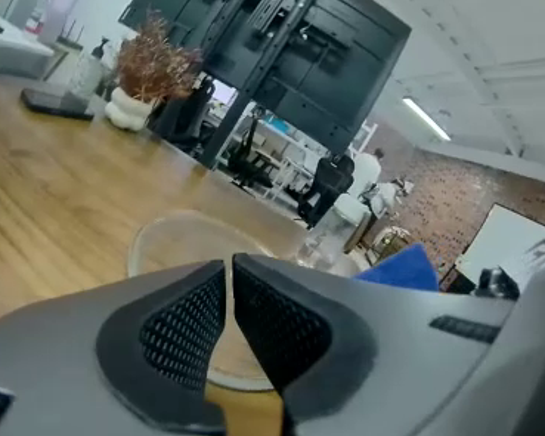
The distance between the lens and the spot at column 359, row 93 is 802 mm.
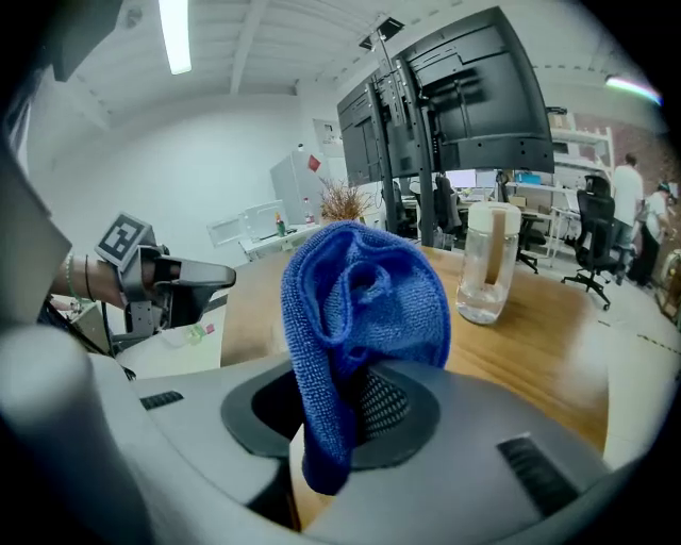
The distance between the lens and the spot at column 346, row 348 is 77 mm.
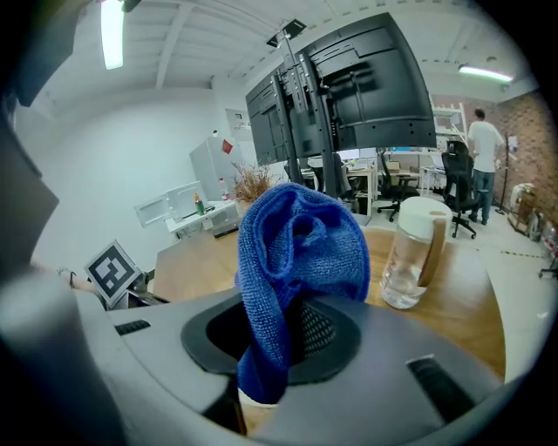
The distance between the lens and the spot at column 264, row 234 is 82 mm.
